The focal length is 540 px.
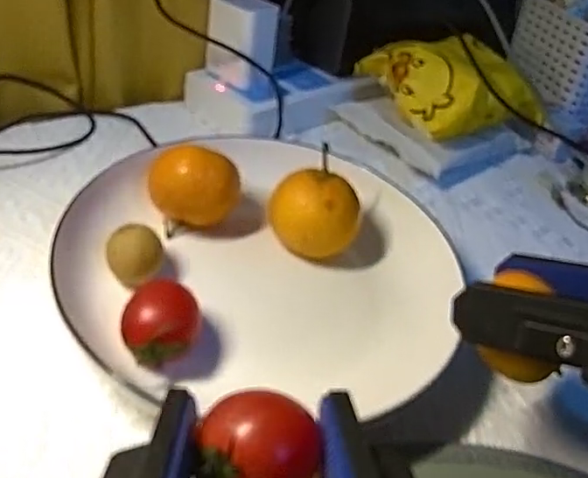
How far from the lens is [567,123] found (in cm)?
40.9

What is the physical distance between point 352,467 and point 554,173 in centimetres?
37.1

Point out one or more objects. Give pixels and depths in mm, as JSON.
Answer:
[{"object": "red tomato", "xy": [259, 447], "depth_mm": 102}]

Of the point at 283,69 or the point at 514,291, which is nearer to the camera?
the point at 514,291

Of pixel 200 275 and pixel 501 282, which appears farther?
pixel 200 275

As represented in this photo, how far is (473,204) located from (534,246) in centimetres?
4.8

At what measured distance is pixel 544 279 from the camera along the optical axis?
0.169 meters

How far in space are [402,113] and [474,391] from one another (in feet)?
0.700

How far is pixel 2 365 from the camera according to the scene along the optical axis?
18.4cm

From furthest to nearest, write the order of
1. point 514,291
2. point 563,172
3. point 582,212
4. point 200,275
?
point 563,172 > point 582,212 > point 200,275 > point 514,291

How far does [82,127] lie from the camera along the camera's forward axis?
1.079 feet

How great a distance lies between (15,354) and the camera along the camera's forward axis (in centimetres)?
19.0

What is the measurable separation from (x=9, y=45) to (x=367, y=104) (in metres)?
0.245

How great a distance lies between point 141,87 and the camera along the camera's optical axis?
1.176 feet

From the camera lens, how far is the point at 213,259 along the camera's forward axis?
0.806ft

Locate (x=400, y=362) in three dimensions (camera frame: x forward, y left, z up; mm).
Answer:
(210, -43, -49)

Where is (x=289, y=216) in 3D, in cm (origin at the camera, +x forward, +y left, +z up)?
(23.9, 0.2, 1.0)

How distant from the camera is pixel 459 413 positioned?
0.210 metres
